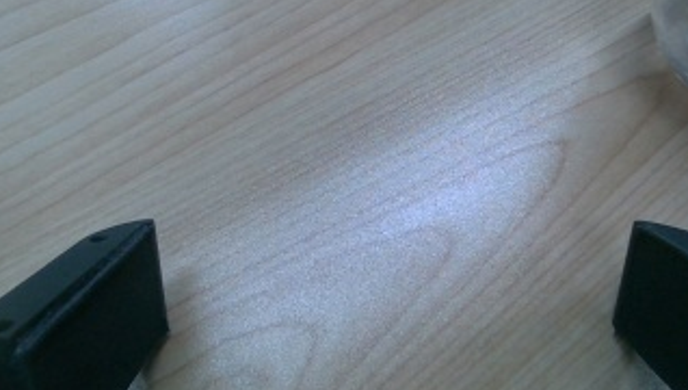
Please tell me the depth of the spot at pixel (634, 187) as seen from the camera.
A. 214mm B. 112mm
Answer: B
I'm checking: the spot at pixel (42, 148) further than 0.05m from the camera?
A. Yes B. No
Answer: A
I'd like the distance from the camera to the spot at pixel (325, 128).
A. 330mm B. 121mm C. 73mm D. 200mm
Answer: B
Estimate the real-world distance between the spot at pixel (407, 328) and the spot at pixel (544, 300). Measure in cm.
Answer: 3.0cm
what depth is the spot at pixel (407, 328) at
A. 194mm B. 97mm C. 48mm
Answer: B
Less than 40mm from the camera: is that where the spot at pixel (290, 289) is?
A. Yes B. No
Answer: B
